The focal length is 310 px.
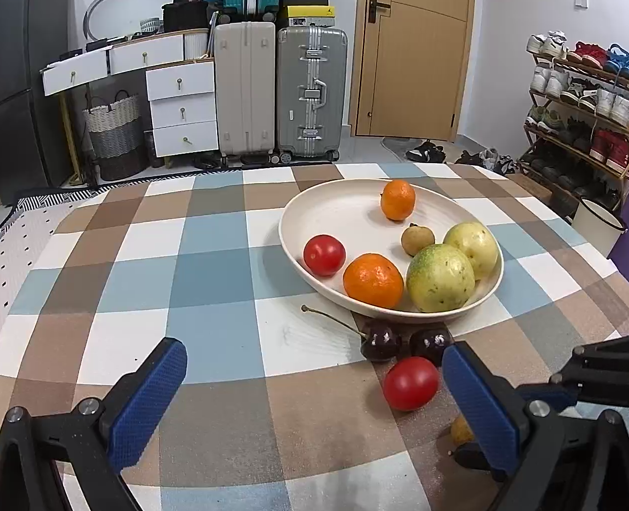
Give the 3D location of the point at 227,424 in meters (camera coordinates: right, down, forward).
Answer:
(-0.058, 0.114, 0.180)

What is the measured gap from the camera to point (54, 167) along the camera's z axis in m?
1.482

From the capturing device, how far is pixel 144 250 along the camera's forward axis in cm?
31.9

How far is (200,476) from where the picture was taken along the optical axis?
0.482ft

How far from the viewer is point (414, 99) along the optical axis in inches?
90.89

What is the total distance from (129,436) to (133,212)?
0.397 m

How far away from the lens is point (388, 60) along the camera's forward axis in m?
2.062

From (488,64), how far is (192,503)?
9.934ft

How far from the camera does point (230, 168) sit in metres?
1.802

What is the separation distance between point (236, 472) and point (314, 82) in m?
1.785

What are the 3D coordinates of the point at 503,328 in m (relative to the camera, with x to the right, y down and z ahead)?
(0.182, 0.071, 0.252)

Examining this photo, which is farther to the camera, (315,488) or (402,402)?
(402,402)

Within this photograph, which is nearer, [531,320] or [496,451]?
[496,451]

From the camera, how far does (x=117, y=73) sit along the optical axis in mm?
1294

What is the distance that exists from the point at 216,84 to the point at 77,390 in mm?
1757

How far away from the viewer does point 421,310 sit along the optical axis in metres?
0.245

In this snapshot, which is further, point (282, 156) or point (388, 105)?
point (388, 105)

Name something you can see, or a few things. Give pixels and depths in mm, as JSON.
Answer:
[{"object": "door", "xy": [415, 38], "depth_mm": 1954}, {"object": "table", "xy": [221, 288], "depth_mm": 282}, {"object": "plate", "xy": [322, 217], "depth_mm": 369}]
